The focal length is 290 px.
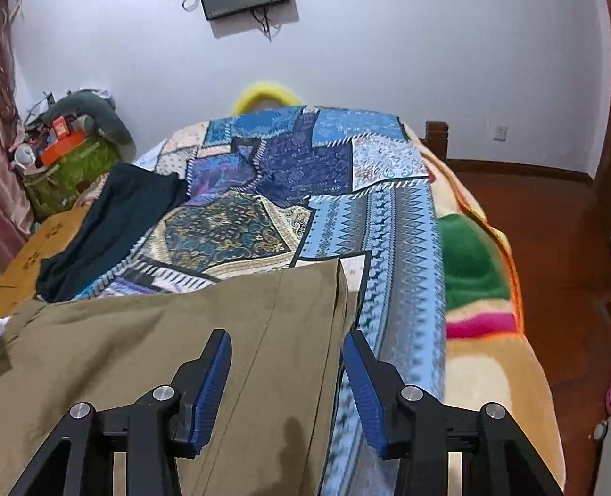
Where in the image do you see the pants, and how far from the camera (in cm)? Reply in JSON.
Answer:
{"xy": [181, 346], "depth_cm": 23.5}

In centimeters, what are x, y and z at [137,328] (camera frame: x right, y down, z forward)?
(-16.1, 7.5, 24.0)

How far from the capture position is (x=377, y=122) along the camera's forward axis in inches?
22.94

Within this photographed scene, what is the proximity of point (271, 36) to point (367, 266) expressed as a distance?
4.247 ft

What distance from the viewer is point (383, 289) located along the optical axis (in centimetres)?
28.6

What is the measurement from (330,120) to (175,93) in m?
1.149

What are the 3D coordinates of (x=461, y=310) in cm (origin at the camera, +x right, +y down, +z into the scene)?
(14.8, 5.6, 24.3)

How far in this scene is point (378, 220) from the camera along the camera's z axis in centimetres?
37.7

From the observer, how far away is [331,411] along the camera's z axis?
0.190 m

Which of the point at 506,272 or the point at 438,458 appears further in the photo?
the point at 506,272

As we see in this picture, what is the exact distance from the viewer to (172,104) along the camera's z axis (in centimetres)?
133.9

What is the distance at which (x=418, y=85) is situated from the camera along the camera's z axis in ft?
3.920

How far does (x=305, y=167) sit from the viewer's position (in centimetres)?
54.4

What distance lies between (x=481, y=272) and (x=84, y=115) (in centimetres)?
185.4

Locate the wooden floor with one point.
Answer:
[553, 248]

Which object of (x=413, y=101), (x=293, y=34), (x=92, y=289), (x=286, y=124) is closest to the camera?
(x=92, y=289)

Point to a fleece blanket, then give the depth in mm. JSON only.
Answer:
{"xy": [478, 285], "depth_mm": 261}

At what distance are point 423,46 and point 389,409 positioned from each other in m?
1.498

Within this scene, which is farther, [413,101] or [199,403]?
[413,101]

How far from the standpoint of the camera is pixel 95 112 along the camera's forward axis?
3.924 ft
